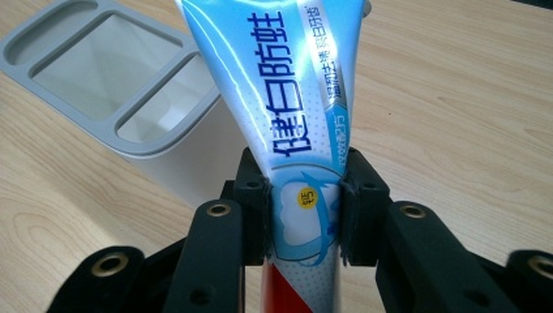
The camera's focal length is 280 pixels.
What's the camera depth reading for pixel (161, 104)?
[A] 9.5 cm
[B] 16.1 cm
[B]
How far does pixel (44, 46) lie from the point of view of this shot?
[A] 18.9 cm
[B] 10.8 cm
[A]
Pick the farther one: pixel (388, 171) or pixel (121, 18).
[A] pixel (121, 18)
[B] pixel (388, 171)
[B]
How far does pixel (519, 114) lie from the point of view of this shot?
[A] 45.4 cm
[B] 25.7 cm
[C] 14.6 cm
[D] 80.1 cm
[B]
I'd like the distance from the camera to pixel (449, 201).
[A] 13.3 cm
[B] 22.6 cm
[B]
